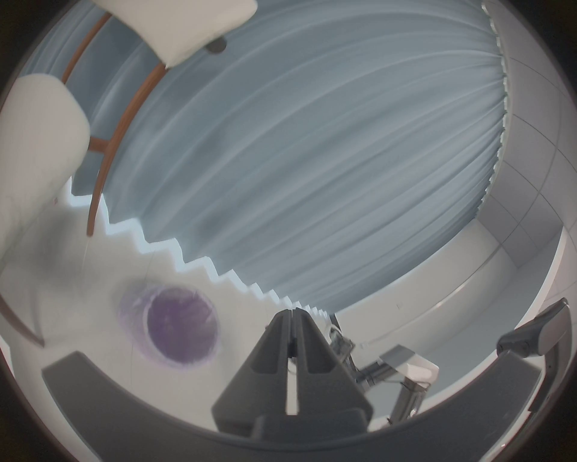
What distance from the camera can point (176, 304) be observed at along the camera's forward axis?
393 mm

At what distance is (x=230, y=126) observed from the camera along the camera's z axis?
38.5cm

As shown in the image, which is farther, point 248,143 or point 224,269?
point 224,269

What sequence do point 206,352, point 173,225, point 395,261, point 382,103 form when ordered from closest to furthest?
point 206,352, point 382,103, point 173,225, point 395,261

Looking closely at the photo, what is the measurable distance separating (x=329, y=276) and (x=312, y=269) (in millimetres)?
233

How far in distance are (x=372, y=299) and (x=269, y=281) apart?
1.732 metres

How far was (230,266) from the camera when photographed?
0.807 metres

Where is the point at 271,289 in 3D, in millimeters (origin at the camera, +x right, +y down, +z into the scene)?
(-128, 428, 1120)

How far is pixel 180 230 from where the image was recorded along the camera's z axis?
0.601 metres

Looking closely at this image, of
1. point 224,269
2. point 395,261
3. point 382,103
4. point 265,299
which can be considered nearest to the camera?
point 382,103

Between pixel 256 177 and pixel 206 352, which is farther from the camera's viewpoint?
pixel 256 177

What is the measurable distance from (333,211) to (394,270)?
1459 millimetres

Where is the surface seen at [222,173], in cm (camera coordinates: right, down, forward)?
(-22.1, -19.6, 48.1)

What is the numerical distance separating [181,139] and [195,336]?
0.604 metres

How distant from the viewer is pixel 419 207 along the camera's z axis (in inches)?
32.99

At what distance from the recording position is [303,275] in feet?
3.480

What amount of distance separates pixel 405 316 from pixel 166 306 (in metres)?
2.486

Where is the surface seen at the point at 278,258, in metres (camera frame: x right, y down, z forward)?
(-0.060, 0.152, 0.876)

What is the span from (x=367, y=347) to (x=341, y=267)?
160.4cm

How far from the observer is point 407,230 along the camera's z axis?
0.986 metres

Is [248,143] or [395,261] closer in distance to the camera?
[248,143]

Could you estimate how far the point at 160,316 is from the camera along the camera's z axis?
0.368 metres

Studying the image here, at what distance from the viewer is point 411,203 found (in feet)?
2.597
